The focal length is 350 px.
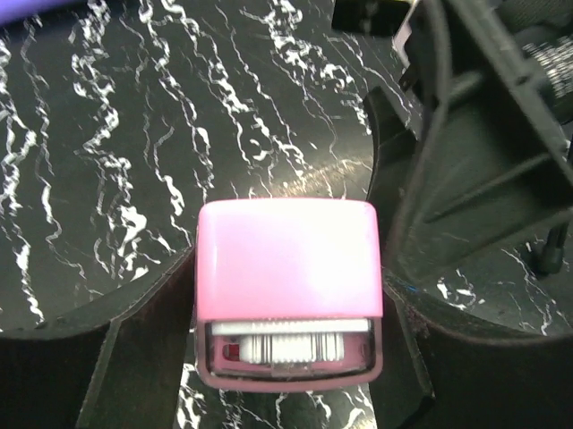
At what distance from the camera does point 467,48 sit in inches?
5.28

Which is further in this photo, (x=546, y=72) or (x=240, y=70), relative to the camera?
(x=240, y=70)

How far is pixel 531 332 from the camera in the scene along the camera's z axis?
1.041 ft

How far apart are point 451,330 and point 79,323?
2.96 inches

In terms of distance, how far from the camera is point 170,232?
38.0 cm

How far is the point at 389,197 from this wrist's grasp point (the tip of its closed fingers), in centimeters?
10.9

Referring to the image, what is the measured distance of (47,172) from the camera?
1.385 feet

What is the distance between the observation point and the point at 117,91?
1.516ft

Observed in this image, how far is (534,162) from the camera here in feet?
0.434

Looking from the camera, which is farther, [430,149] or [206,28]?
[206,28]

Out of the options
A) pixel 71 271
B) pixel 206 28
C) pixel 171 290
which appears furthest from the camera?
pixel 206 28

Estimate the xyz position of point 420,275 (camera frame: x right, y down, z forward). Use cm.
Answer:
(5.8, 2.4, 14.3)

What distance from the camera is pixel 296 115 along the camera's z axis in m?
0.426

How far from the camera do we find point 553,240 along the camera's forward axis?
0.323 m

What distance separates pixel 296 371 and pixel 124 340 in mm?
48

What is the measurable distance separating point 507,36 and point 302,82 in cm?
33.8

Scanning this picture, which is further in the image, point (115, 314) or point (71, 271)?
point (71, 271)

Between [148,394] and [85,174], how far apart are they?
0.396 metres

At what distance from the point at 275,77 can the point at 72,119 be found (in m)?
0.269

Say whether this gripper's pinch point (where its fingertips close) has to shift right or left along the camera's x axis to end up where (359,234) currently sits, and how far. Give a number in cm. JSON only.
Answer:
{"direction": "right", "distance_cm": 2.6}

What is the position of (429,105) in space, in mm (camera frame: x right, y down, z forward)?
(61, -46, 142)

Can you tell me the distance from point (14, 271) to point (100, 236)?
98 millimetres

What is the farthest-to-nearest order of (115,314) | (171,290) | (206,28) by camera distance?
(206,28) > (171,290) > (115,314)

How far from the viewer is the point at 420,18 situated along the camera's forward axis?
0.457 feet

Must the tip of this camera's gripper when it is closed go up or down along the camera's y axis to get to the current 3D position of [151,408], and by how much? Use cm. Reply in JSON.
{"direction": "down", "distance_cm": 3.2}

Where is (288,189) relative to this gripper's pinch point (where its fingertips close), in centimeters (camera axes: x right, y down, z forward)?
(1.2, -5.0, 24.0)

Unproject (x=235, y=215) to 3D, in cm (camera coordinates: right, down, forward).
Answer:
(-1.4, 0.0, 11.1)
